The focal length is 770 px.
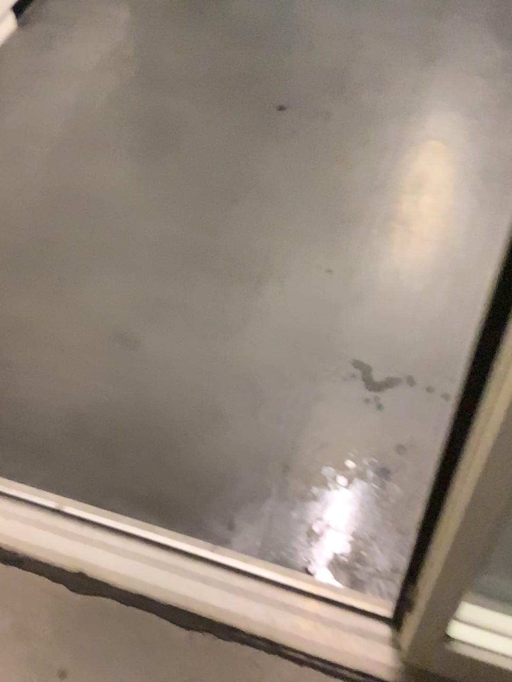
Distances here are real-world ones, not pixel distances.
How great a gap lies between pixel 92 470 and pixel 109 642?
311 mm

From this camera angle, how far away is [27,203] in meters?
1.78

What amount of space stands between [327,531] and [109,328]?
0.60 meters

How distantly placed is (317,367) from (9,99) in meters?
1.20

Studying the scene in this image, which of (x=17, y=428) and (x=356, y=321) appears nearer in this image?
(x=17, y=428)

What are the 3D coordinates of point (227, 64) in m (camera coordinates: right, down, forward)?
(-0.08, -0.76, 2.08)

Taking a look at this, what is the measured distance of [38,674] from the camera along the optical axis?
1.12 m

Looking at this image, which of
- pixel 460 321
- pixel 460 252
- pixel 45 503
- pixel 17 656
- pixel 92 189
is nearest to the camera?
pixel 17 656

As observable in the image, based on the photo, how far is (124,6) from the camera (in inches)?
90.2

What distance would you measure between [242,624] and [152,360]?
545 millimetres

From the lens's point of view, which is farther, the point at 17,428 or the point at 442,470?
the point at 17,428

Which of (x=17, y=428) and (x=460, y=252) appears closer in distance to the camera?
(x=17, y=428)

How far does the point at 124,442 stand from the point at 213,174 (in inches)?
28.7

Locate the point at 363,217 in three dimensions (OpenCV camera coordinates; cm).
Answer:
(24, -27, 170)

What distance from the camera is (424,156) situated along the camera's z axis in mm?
1812

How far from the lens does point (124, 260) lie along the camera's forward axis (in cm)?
165

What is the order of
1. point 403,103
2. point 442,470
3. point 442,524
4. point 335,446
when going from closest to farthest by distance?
1. point 442,524
2. point 442,470
3. point 335,446
4. point 403,103

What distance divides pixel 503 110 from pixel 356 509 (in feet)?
3.72

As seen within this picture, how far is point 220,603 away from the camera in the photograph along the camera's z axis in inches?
45.7

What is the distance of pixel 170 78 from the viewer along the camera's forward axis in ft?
6.74

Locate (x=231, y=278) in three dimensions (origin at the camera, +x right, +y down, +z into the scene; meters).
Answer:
(-0.05, -0.13, 1.61)

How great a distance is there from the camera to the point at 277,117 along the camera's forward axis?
6.32ft

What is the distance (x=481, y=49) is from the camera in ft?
6.74
